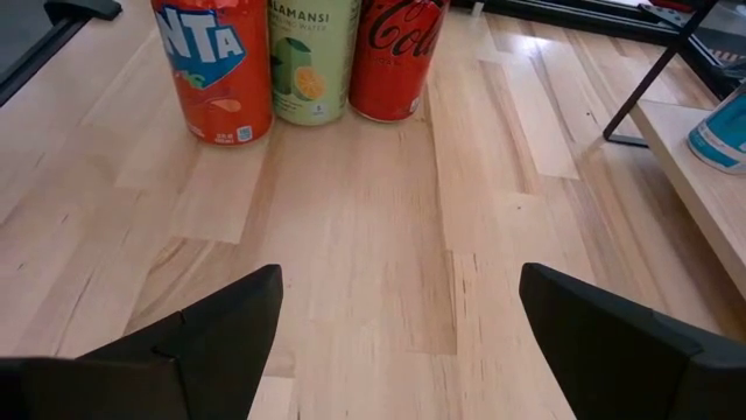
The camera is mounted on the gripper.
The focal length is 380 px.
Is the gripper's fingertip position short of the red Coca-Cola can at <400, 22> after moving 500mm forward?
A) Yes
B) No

B

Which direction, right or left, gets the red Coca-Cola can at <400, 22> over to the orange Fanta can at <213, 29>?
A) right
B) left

B

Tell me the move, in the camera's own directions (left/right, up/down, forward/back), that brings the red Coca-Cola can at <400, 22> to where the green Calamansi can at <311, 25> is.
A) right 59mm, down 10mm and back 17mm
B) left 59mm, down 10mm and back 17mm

B

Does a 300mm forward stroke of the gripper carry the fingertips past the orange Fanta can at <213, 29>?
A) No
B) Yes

B

